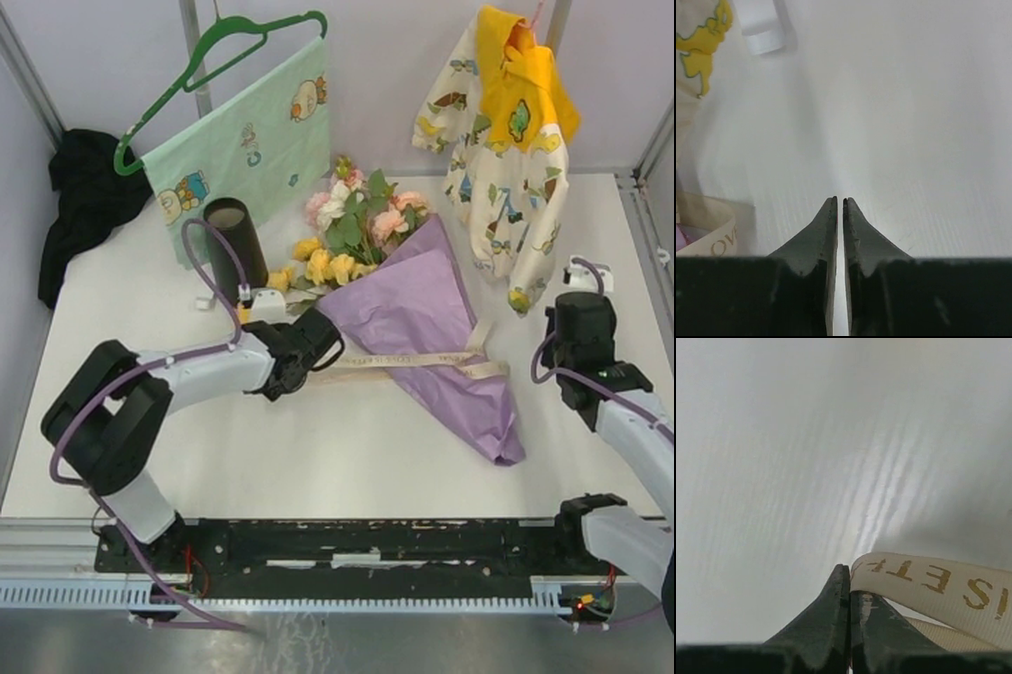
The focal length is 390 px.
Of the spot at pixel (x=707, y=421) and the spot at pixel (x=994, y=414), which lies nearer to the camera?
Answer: the spot at pixel (x=994, y=414)
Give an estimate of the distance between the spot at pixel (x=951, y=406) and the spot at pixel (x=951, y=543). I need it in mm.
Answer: 54 millimeters
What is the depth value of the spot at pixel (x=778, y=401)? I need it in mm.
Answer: 176 millimeters
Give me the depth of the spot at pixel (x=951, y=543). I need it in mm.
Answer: 157 millimeters
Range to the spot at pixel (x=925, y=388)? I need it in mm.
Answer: 155 millimeters
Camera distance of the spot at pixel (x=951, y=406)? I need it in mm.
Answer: 153 millimeters
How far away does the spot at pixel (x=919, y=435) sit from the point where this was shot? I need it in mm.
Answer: 158 millimeters
